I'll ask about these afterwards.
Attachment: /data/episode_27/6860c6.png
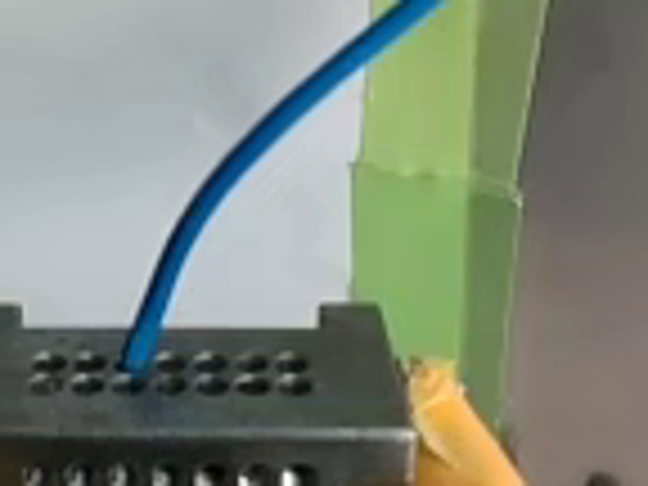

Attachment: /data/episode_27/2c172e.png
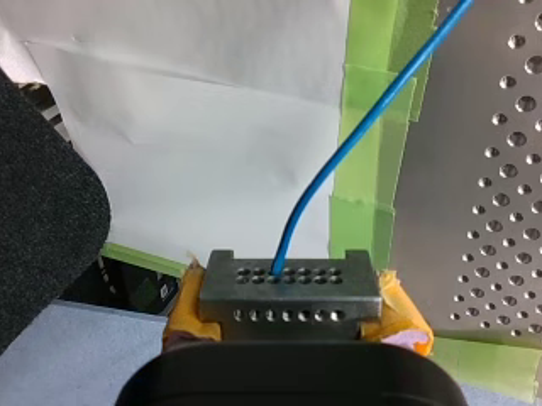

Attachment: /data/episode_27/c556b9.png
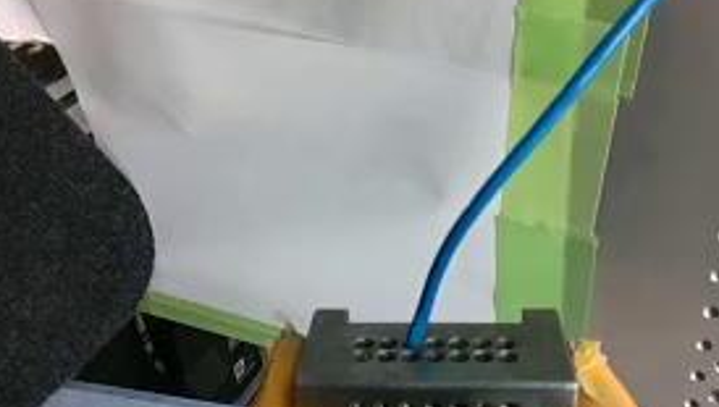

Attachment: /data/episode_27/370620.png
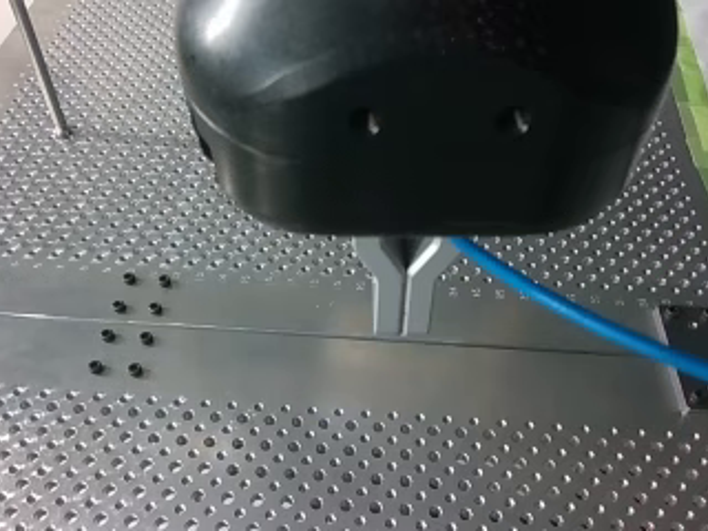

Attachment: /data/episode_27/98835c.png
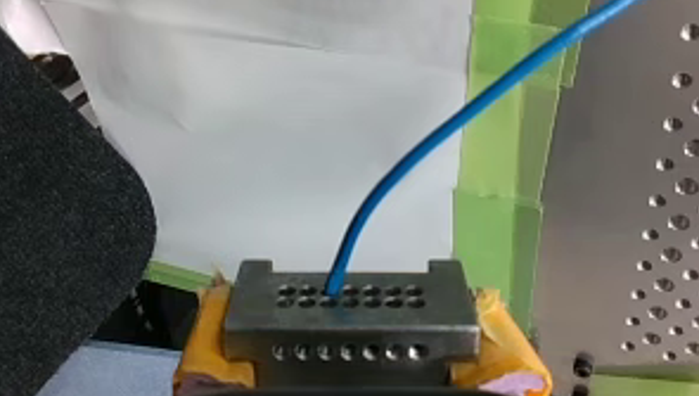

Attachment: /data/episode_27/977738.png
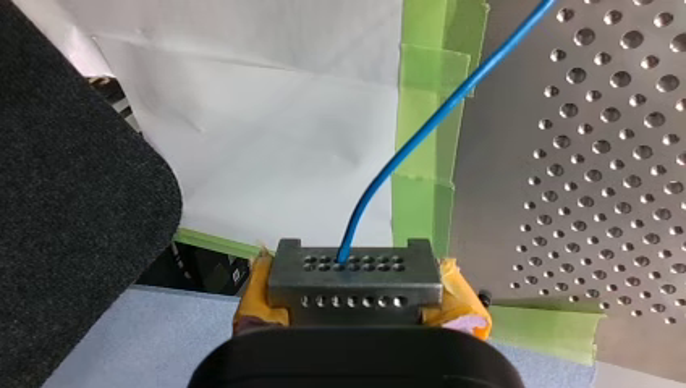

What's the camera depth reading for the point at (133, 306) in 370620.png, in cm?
It's about 55.7 centimeters away.
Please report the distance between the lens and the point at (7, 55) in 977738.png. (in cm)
Around 38.0 centimeters.
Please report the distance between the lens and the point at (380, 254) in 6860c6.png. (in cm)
The depth is 37.7 centimeters.
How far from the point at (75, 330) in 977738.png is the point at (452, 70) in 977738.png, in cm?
It comes to 37.0 centimeters.
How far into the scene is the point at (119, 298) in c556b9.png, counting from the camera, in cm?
Roughly 46.7 centimeters from the viewpoint.
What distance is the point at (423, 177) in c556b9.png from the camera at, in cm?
Roughly 34.1 centimeters from the viewpoint.
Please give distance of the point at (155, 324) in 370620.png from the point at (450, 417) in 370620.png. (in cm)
~24.6 centimeters
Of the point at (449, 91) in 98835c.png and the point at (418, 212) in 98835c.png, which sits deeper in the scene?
The more distant is the point at (418, 212) in 98835c.png.
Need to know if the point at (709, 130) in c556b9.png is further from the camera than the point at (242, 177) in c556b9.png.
No.
